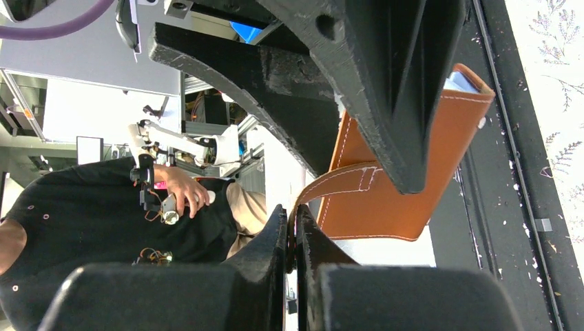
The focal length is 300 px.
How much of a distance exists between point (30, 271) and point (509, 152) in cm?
105.6

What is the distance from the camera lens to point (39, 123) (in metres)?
2.584

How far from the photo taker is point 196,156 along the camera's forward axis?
102.7 centimetres

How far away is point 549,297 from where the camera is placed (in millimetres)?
309

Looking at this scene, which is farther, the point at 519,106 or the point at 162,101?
the point at 162,101

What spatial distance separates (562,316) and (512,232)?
89mm

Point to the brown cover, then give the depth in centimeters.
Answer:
(385,200), 17.4 centimeters

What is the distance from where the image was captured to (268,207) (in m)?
0.725

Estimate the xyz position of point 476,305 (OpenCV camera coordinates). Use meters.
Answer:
(0.019, 0.014, 0.030)

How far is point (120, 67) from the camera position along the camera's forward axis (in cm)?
200.0

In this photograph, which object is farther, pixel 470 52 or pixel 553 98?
pixel 470 52

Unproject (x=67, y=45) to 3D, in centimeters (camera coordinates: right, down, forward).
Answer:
(-142.9, -77.2, 184.8)

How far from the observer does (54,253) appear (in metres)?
0.790

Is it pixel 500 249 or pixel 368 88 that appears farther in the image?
pixel 500 249

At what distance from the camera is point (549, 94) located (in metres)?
0.313

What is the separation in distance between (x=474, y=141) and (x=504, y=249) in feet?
0.439

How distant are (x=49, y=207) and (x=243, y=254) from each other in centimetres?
101.2

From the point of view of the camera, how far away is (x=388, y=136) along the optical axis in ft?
0.369
